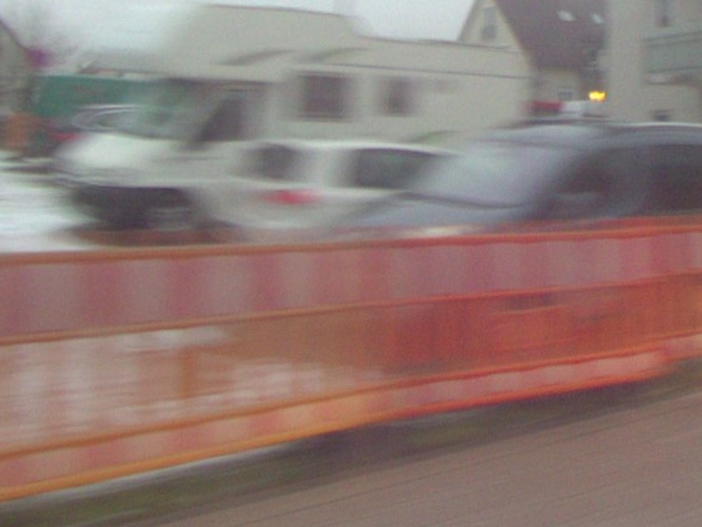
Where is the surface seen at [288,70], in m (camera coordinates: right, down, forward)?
(-0.76, -2.32, 12.91)

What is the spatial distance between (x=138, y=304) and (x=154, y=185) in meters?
8.10

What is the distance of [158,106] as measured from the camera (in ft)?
45.7

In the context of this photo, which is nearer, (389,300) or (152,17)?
(389,300)

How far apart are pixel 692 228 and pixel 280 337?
10.5 feet

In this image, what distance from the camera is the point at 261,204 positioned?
1061 centimetres

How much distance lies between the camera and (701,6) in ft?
84.3

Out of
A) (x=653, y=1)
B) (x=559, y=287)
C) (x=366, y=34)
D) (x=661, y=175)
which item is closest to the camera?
(x=559, y=287)

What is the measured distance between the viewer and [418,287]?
5.38m

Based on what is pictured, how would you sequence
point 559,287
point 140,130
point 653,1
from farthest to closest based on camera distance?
point 653,1
point 140,130
point 559,287

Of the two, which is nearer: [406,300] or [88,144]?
[406,300]

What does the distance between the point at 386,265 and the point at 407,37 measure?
8995mm

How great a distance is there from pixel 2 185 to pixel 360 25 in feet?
24.8

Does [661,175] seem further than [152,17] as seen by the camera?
No

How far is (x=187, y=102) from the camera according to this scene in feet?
40.8

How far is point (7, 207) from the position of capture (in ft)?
49.9

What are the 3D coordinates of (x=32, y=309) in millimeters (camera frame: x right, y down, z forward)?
(-1196, 159, 4094)

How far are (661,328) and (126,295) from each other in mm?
3579

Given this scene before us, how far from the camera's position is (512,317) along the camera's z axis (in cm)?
777

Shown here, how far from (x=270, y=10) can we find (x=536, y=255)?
775cm

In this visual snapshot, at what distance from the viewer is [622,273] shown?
6.16 metres

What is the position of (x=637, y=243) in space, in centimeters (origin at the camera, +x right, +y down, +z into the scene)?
(176, -11, 621)

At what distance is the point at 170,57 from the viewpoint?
473 inches
